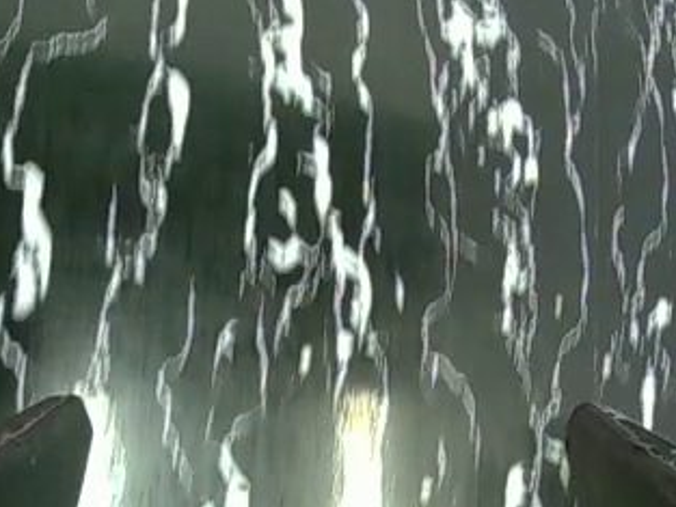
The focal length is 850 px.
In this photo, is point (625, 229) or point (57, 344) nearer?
point (57, 344)

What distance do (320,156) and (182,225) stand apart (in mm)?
75

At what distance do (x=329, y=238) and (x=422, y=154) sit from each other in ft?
0.226

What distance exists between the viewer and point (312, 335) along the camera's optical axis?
14.83 inches

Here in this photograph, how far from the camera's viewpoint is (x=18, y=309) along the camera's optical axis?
1.039 feet

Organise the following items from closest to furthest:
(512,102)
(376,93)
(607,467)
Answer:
(607,467) → (376,93) → (512,102)

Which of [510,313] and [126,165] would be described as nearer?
[126,165]

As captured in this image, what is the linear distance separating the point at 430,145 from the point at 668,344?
0.645ft

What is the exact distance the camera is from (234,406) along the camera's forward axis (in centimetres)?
35.5

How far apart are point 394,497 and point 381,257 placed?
0.113 m

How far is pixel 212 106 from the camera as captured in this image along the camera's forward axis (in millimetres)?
365

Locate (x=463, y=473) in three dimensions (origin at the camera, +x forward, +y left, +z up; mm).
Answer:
(409, -62, -109)

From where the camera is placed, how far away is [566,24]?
1.564 ft

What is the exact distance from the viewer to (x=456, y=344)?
1.365ft

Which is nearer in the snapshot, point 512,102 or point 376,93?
point 376,93

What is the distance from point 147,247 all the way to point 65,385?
64mm

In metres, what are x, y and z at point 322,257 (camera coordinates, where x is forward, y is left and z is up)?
(0.384, 0.007, -0.002)

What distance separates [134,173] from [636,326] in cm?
29.7

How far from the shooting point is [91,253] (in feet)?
1.092

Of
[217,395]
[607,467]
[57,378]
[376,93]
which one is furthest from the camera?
[376,93]

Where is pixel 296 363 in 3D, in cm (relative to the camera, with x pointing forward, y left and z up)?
(37.1, 1.8, -4.9)

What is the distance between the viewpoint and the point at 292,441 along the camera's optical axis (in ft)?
1.201

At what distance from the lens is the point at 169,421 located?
340mm
